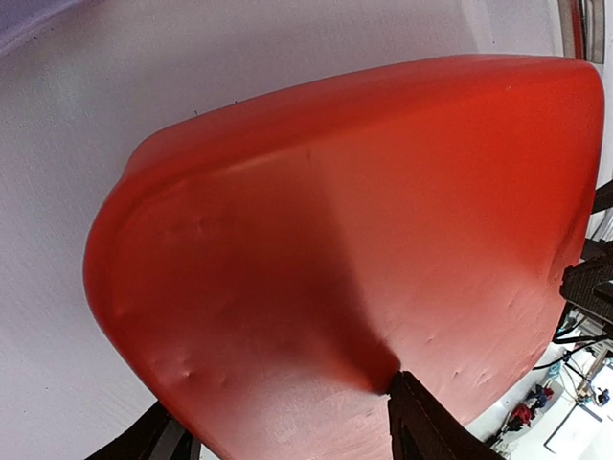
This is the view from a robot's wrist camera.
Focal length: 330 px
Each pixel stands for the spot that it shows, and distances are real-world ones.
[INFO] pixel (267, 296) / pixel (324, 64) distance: 0.087 m
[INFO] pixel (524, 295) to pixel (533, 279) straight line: 0.008 m
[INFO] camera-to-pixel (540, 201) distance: 0.090 m
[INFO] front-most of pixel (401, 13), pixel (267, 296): pixel (267, 296)
